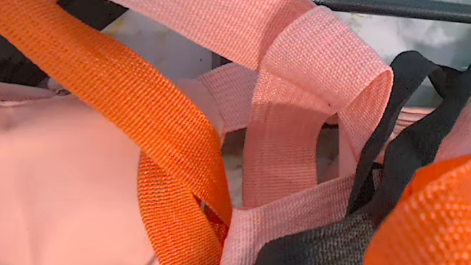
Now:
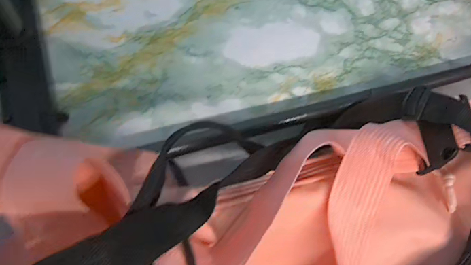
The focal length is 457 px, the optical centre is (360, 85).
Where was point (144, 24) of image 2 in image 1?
out of view
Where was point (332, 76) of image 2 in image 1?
out of view
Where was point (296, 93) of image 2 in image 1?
out of view
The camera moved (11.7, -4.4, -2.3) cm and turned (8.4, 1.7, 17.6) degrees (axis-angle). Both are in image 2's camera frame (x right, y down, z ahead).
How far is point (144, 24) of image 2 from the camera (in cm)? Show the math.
In image 1: out of view, so can't triangulate
Depth by eye ~ 35.8 cm
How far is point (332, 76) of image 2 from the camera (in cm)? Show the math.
In image 1: out of view, so can't triangulate
Depth by eye ~ 41.1 cm
